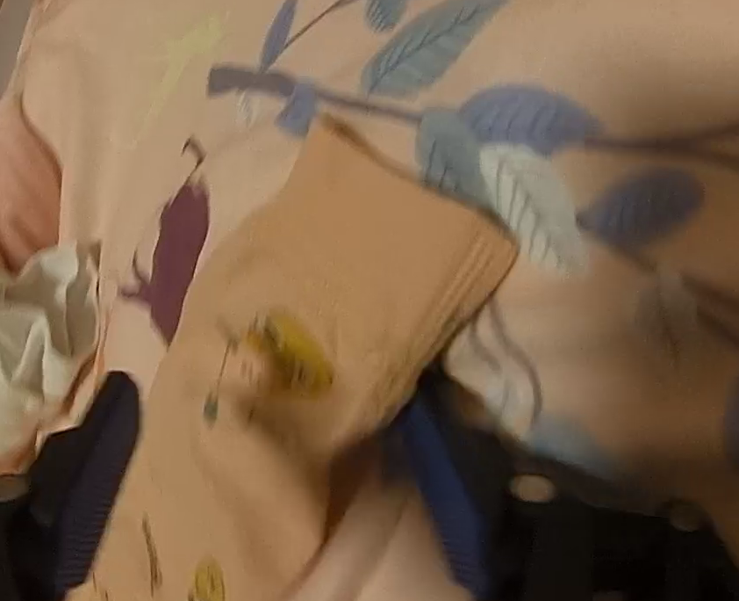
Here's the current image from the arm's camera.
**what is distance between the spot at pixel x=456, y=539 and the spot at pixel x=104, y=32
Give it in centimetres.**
Approximately 27.5 cm

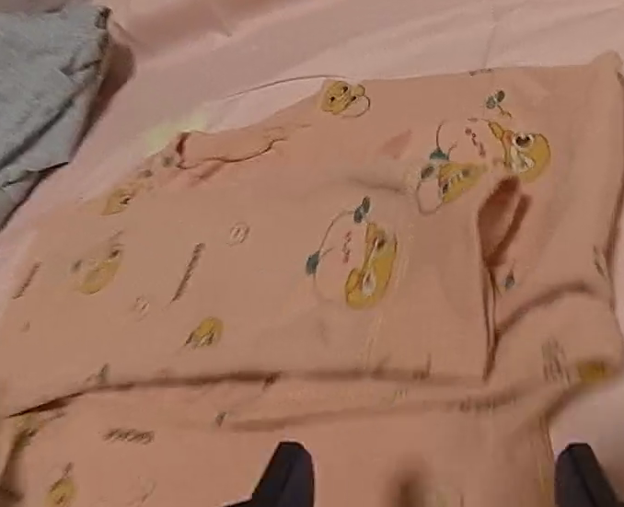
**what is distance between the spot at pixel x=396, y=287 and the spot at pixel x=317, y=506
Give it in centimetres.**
Approximately 8.2 cm

